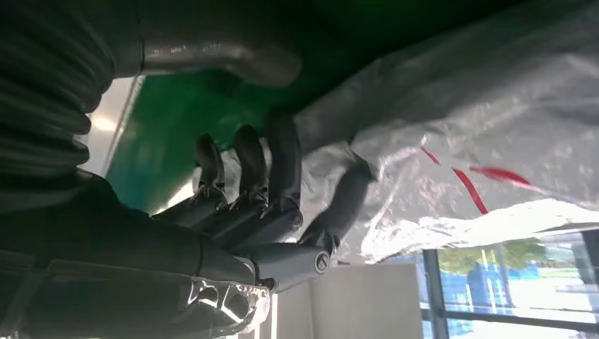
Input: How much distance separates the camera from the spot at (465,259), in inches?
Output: 99.2 in
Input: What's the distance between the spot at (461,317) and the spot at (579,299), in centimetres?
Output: 79.2 cm
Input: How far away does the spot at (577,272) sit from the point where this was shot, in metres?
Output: 1.968 m
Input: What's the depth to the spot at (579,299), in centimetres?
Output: 192.9 cm
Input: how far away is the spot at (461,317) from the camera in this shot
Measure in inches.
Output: 96.6 in
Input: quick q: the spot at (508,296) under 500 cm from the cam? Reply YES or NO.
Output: YES
